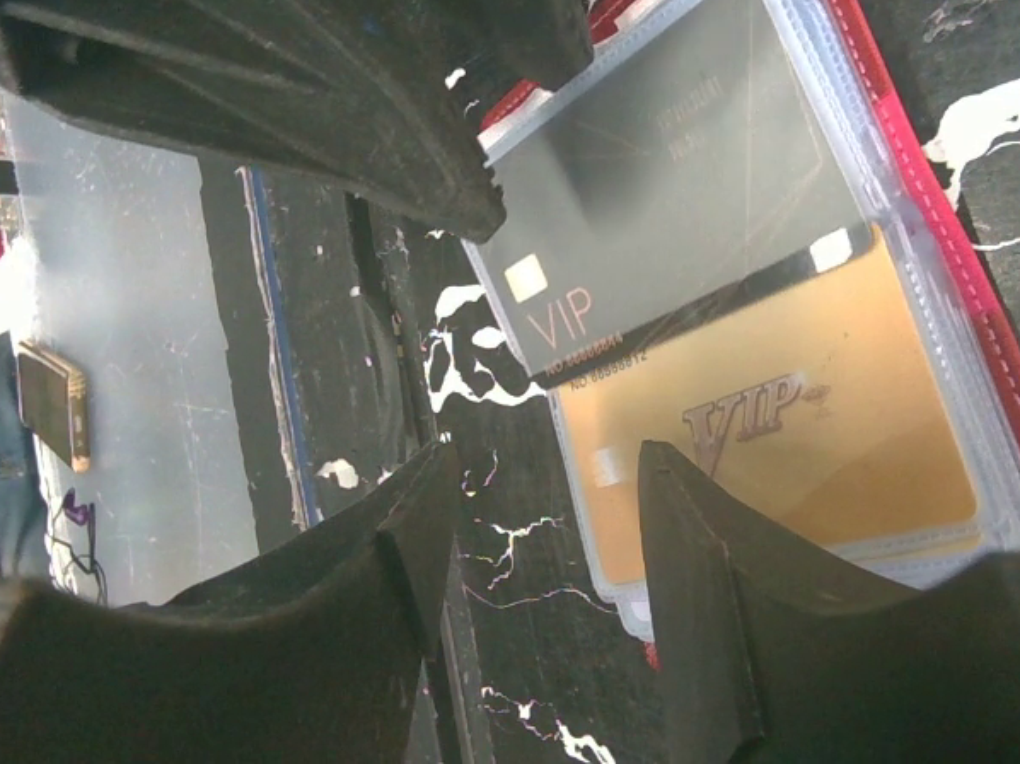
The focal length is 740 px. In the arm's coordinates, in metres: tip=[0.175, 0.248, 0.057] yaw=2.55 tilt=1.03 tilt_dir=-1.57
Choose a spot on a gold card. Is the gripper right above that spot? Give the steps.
Gold card: pixel (787, 440)
Where the gripper would land: (635, 435)
Error right in the picture ≈ 0.037 m
Error up in the picture ≈ 0.003 m
Picture right, in the arm's axes = (cos(yaw), sin(yaw)) = (cos(2.55), sin(2.55)) = (-0.830, 0.558)
Picture up, in the arm's axes = (-sin(yaw), cos(yaw)) = (-0.558, -0.830)
Move = error right × picture right + error up × picture up = 0.037 × (-0.830, 0.558) + 0.003 × (-0.558, -0.830) = (-0.032, 0.018) m
Target = tip + move = (0.175, 0.248) + (-0.032, 0.018) = (0.143, 0.266) m
Distance to move = √((-0.032)² + 0.018²) = 0.037 m
Lined up (within 0.02 m)? 0.037 ≥ 0.02, so no
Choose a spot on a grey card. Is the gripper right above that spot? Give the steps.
Grey card: pixel (667, 185)
Where the gripper would land: (635, 435)
Error right in the picture ≈ 0.005 m
Error up in the picture ≈ 0.057 m
Picture right, in the arm's axes = (cos(yaw), sin(yaw)) = (cos(2.55), sin(2.55)) = (-0.830, 0.558)
Picture up, in the arm's axes = (-sin(yaw), cos(yaw)) = (-0.558, -0.830)
Move = error right × picture right + error up × picture up = 0.005 × (-0.830, 0.558) + 0.057 × (-0.558, -0.830) = (-0.036, -0.045) m
Target = tip + move = (0.175, 0.248) + (-0.036, -0.045) = (0.139, 0.203) m
Distance to move = √((-0.036)² + (-0.045)²) = 0.058 m
Lined up (within 0.02 m)? 0.058 ≥ 0.02, so no
